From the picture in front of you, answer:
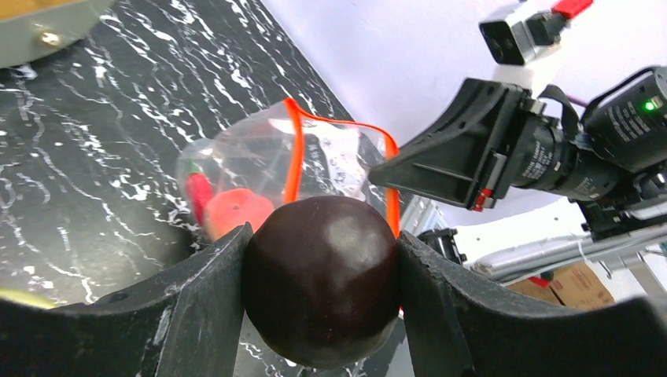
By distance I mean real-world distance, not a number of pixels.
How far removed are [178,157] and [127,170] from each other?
2.78 inches

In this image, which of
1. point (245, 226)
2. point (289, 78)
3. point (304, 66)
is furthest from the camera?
point (304, 66)

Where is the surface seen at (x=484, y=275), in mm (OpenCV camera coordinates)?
(255, 135, 547)

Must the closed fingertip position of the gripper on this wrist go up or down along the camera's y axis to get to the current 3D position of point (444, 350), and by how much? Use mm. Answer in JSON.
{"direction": "down", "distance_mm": 20}

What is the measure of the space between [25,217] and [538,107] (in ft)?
1.544

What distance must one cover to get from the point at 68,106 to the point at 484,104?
0.463m

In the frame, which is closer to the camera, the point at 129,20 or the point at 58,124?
the point at 58,124

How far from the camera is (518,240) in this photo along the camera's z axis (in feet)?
1.766

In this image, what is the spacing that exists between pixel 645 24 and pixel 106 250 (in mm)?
850

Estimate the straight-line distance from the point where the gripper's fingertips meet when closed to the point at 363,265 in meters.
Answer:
0.042

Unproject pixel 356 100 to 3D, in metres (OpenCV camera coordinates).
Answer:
(0.073, -0.229, 0.848)

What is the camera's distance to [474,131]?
25.8cm

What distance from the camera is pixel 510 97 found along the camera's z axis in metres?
0.244

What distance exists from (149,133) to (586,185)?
0.503 m

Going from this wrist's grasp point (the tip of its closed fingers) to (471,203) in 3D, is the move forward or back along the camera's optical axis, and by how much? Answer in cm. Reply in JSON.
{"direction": "forward", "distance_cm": 12.2}

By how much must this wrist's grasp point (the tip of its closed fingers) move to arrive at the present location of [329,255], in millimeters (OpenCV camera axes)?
(3, 2, -41)

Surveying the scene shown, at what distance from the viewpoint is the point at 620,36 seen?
22.28 inches

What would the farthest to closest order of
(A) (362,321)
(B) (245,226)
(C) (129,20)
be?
(C) (129,20)
(B) (245,226)
(A) (362,321)

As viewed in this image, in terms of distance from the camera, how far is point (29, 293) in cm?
31.6

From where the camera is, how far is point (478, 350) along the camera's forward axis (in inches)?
2.52

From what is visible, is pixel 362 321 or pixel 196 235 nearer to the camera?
pixel 362 321

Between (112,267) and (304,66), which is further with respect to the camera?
(304,66)

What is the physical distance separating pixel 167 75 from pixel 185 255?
0.946ft

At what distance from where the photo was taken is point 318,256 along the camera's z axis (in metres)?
0.109

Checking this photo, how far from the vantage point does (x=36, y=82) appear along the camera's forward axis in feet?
1.307

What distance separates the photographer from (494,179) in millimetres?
263

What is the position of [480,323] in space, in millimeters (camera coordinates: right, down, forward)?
(29, 25, 63)
